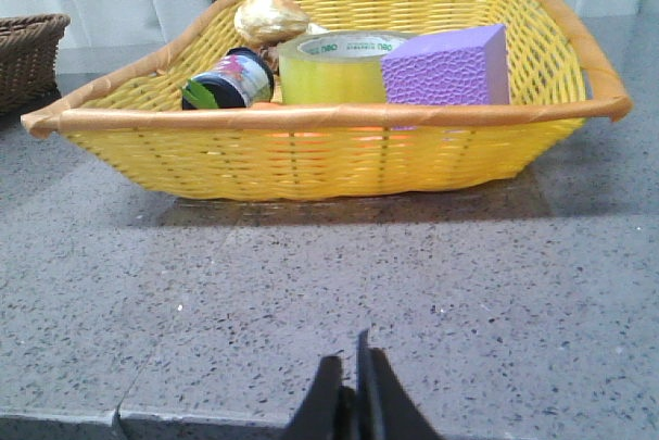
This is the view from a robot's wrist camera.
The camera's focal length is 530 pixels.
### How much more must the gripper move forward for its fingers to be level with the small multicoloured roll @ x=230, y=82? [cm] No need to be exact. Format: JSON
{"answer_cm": 28}

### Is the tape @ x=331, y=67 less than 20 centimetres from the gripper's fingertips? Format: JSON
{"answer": false}

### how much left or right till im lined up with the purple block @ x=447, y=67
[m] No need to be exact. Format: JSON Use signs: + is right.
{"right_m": 0.05}

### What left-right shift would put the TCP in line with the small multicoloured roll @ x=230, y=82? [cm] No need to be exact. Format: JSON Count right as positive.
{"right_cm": -8}

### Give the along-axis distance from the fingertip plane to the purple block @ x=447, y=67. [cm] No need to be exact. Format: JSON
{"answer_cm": 20}

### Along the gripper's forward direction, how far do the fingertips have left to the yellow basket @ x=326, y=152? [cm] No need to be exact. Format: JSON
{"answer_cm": 17}

